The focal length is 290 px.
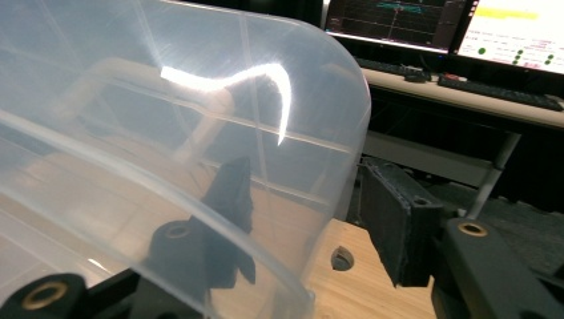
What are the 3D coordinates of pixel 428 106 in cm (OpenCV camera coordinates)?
(52.0, -18.6, 101.6)

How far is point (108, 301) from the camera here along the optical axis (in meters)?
0.062

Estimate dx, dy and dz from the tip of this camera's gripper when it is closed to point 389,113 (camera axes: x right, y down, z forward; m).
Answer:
(0.659, -0.292, 1.679)

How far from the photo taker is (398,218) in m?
0.075

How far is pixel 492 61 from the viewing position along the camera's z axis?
1.305 meters

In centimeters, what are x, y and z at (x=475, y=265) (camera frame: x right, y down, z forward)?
(3.9, 2.1, 5.7)

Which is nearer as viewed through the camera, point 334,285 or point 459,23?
point 334,285

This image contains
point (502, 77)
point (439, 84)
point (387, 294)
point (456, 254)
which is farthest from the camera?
point (502, 77)

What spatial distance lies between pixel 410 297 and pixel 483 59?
1367mm

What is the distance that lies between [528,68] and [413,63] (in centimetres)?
47.8

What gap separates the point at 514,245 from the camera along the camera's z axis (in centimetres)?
154.0

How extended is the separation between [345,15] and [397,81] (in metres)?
0.564

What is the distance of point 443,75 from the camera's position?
4.573 feet

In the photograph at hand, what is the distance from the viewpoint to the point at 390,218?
0.079m

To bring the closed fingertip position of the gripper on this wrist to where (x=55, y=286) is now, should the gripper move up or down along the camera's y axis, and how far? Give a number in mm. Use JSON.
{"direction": "down", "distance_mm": 18}

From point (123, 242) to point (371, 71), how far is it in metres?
1.358

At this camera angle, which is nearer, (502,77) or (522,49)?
(522,49)

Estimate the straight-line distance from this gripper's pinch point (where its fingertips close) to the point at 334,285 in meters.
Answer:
0.307

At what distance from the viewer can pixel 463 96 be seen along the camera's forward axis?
1.095 meters

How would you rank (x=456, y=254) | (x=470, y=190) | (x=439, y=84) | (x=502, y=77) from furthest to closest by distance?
(x=470, y=190), (x=502, y=77), (x=439, y=84), (x=456, y=254)

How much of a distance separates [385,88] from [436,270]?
107.2 cm

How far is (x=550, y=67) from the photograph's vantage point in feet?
4.067

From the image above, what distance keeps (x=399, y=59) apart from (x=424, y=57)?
0.393ft

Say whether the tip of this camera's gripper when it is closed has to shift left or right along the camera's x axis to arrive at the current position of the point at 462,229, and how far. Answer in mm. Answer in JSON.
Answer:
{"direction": "right", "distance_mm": 34}

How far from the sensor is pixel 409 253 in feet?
0.238

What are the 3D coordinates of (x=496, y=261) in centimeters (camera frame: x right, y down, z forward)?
(4.4, 2.1, 5.8)

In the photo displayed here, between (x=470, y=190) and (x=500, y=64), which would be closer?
(x=500, y=64)
